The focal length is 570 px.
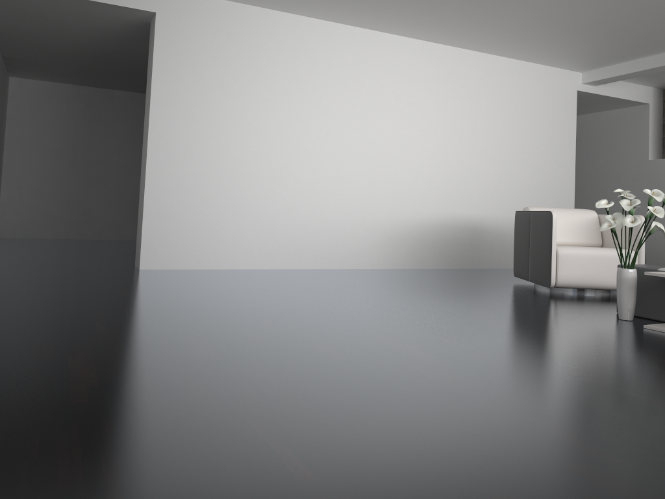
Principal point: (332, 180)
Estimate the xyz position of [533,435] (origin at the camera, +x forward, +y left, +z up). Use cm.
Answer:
(154, -54, -68)

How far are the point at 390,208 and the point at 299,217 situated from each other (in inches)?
41.3

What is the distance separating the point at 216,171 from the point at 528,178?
12.5 ft

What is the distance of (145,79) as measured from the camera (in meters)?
7.84

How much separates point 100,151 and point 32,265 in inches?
156

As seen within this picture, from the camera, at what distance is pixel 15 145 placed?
8.07 m

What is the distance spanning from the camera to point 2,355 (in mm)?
2080

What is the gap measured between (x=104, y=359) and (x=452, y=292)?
9.56ft

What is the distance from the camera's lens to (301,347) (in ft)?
7.90

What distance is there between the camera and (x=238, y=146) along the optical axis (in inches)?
211

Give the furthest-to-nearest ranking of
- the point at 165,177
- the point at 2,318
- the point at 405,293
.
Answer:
the point at 165,177 → the point at 405,293 → the point at 2,318

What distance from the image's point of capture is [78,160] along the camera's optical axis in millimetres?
8423

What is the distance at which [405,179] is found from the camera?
6.15m

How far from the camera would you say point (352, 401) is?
5.72ft

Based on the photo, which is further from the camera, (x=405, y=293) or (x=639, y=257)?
(x=639, y=257)

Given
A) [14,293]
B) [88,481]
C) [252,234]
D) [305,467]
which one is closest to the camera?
[88,481]

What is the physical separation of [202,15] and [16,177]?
4.56m

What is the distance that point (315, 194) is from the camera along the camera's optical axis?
5.68 meters

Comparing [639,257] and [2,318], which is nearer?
[2,318]

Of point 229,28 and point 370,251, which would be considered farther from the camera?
point 370,251

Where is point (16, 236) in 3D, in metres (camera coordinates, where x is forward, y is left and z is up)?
(8.05, 4.45, -0.78)

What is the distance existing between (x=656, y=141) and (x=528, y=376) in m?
7.07

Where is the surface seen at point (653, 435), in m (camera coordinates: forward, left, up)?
(1.58, -0.89, -0.70)
